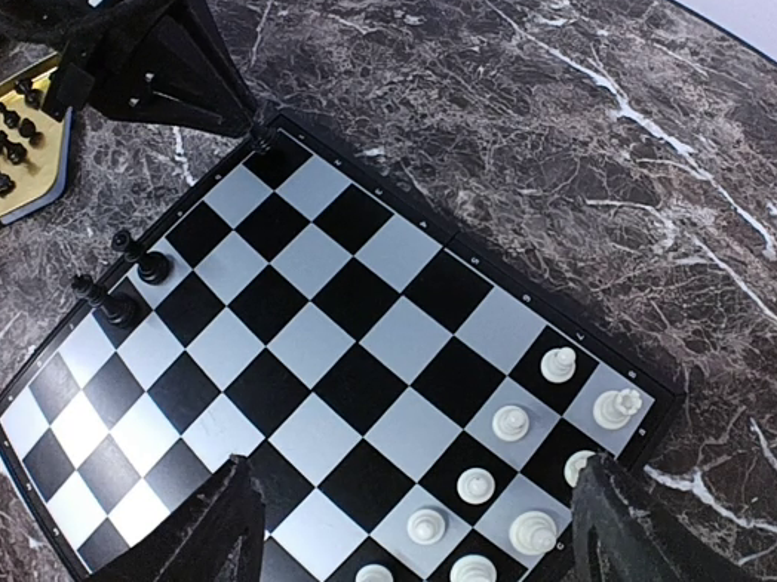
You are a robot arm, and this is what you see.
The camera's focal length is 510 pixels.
The gold tray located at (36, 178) and the board located at (329, 336), which one is more close to the robot fingers? Answer: Of the gold tray and the board located at (329, 336), the one closer to the gripper's fingertips is the board.
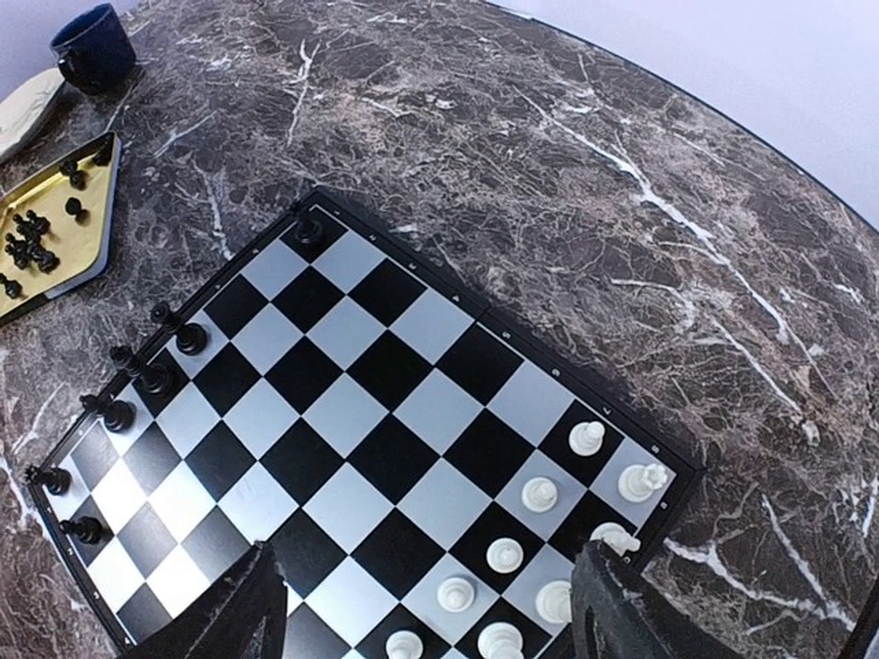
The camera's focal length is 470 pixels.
The gold tray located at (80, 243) and the black pawn located at (190, 335), which one is more close to the robot fingers? Answer: Of the gold tray and the black pawn located at (190, 335), the one closer to the gripper's fingertips is the black pawn.
